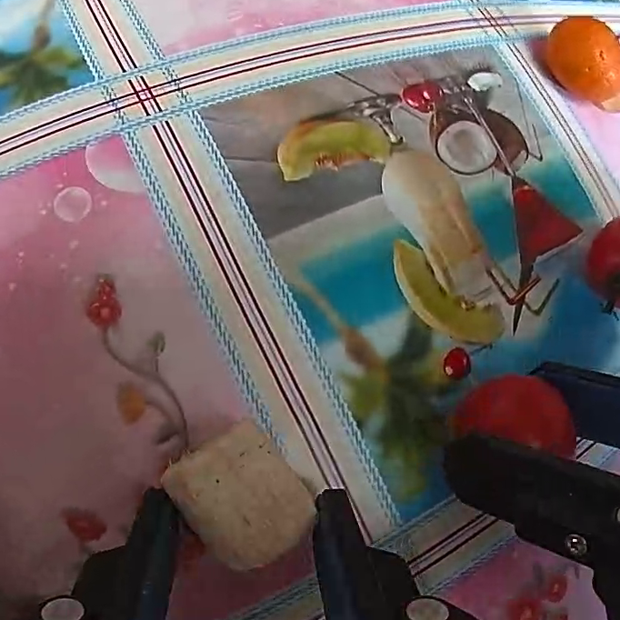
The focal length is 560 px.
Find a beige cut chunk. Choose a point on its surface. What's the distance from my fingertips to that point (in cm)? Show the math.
Where the fingertips would meet: at (242, 506), depth ~ 13.1 cm
Beige cut chunk: at (233, 488), depth ~ 10.9 cm
Forward = object depth - fingertip depth = 10.9 - 13.1 = -2.2 cm
Right of the fingertips ~ -0.2 cm
Down from the fingertips ~ -0.9 cm
Total distance = sqrt(forward**2 + right**2 + down**2) = sqrt((-2.2)**2 + (-0.2)**2 + (-0.9)**2) = 2.4 cm
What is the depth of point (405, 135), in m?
0.160
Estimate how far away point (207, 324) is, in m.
0.138
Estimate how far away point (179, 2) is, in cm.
15.9
